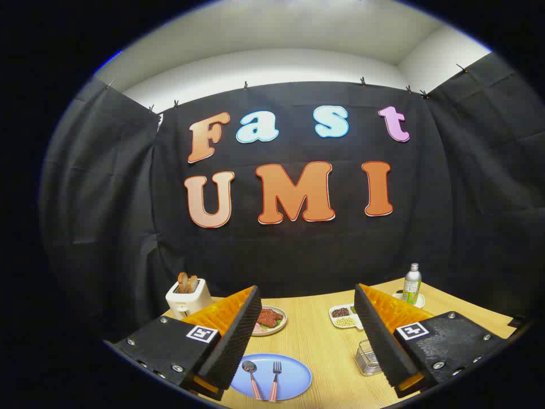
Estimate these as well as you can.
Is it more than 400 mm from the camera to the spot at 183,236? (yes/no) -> yes
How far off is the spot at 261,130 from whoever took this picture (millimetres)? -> 895 mm
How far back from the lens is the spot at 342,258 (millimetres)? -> 793 mm
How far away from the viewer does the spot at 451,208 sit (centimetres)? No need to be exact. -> 71 cm
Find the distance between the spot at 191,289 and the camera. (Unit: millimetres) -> 515 mm
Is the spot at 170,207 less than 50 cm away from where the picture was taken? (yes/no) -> no
